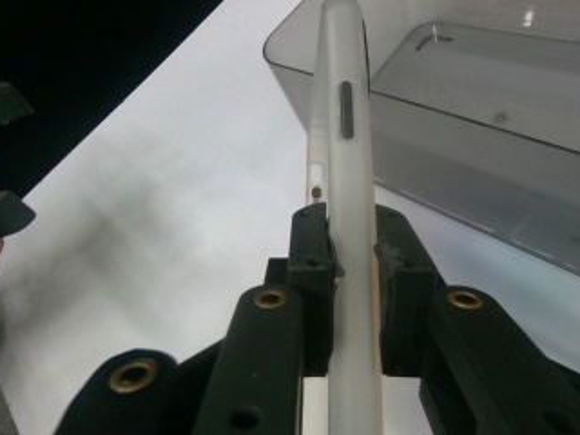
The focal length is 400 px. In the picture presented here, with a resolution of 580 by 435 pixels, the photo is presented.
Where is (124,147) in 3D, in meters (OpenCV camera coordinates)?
(-0.174, -0.073, 0.421)

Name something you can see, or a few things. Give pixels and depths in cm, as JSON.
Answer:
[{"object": "phone", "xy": [343, 136], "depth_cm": 11.0}]

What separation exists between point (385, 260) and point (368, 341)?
18 millimetres

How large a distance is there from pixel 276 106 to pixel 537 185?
0.810 feet

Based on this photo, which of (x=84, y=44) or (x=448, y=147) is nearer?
(x=448, y=147)

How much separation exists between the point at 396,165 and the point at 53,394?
0.295 meters

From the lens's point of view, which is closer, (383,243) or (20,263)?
(383,243)

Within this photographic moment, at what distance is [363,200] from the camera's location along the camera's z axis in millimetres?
98

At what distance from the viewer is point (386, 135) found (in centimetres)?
20.9

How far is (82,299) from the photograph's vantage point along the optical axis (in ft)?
1.094

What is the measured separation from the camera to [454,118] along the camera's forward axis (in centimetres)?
16.1

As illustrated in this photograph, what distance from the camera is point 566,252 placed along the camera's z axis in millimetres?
188

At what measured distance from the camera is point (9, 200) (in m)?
0.206

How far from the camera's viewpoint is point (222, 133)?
37.0 centimetres

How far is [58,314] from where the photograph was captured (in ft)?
1.103

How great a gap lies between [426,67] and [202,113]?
0.217 m

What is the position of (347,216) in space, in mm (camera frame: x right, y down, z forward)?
(14, 0, 96)

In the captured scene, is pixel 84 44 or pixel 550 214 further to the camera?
pixel 84 44
